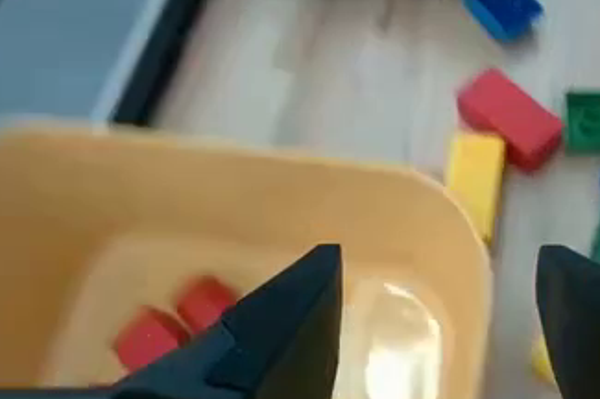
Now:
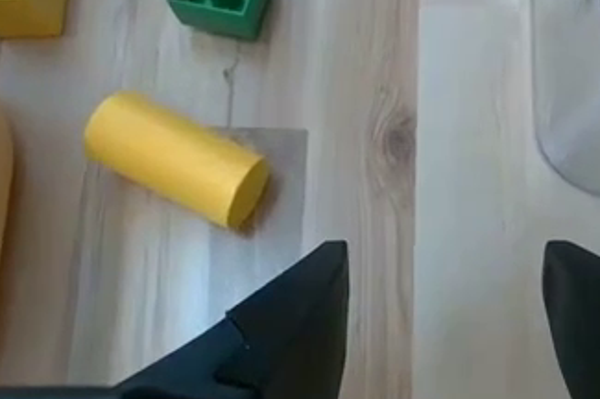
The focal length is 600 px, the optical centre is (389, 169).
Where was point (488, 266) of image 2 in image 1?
out of view
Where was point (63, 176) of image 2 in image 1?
[490, 365]
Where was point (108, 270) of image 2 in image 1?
out of view
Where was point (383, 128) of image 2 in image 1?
out of view
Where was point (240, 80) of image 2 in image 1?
out of view
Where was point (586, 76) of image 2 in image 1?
out of view
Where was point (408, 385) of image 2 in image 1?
out of view
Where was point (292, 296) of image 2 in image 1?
on the gripper
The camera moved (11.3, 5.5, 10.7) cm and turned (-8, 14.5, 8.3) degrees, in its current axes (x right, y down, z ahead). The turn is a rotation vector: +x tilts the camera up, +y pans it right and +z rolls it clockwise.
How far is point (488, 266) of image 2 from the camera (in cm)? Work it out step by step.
Match in image 1: out of view, so can't triangulate
Depth: about 23.5 cm
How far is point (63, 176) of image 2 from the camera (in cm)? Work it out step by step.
Match in image 1: (490, 365)
Lens distortion: small
With the camera's turn undone = (490, 365) rotated by (8, -14.5, -8.3) degrees = (357, 269)
Parallax in x = 357 - 63 = 294 px
Pixels from centre = 357 - 389 = -32 px
Depth = (focal length * move right - pixels from centre * move ahead) / parallax = (600 * 11.3 - (-32) * 10.7) / 294 = (6780 - (-342.4)) / 294 = 7122.4 / 294 = 24.2 cm
